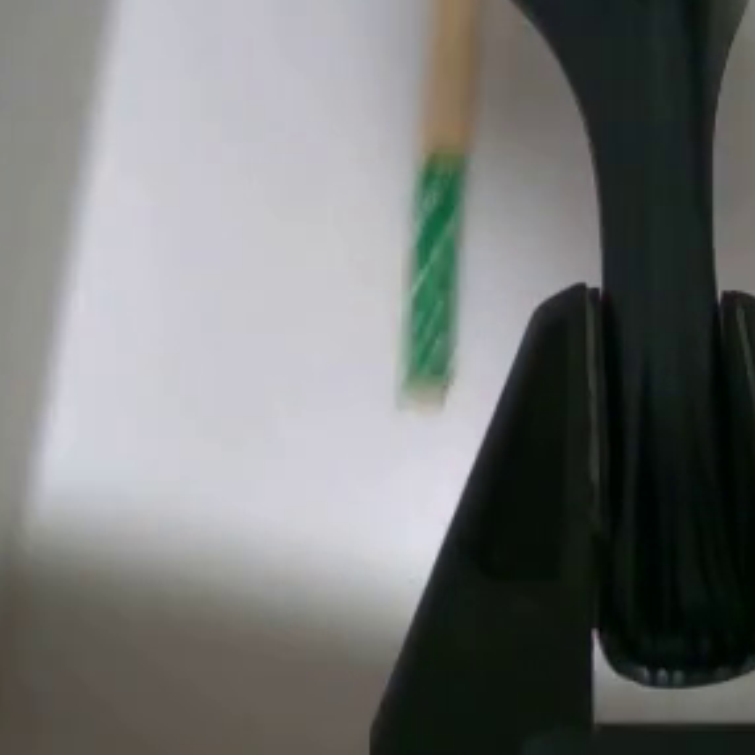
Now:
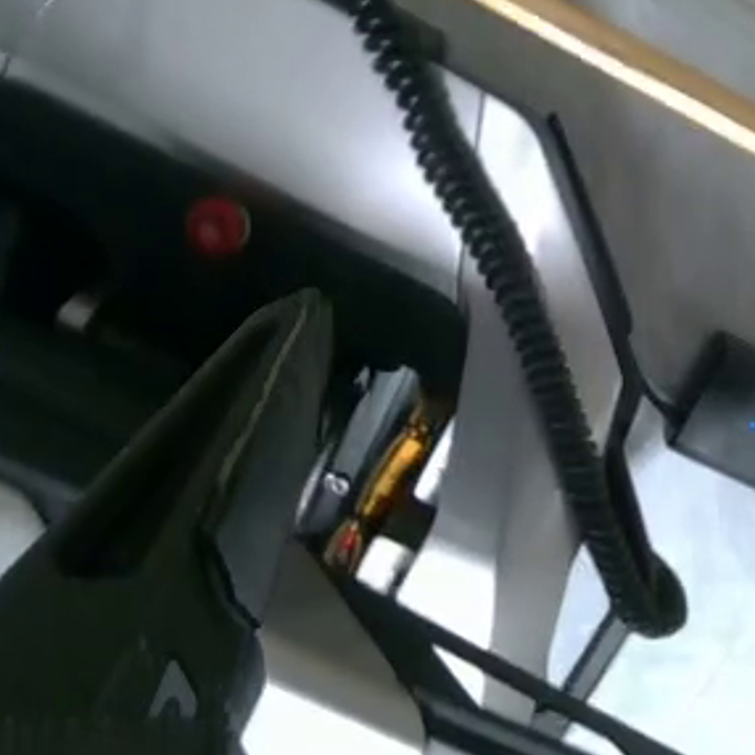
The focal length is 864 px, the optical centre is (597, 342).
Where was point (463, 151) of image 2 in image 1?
out of view
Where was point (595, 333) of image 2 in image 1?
out of view
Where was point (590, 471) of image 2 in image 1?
out of view
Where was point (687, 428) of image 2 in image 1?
out of view
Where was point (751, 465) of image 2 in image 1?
out of view
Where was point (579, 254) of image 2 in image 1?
out of view
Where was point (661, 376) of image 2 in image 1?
out of view
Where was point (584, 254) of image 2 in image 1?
out of view
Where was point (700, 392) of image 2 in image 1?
out of view
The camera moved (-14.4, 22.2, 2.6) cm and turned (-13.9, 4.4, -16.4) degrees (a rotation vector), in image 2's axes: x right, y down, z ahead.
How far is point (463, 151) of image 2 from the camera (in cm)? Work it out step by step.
Same point in image 1: out of view, so can't triangulate
Depth by eye: about 39.2 cm
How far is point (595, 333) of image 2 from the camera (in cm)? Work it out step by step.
Same point in image 1: out of view, so can't triangulate
Depth by eye: about 43.7 cm
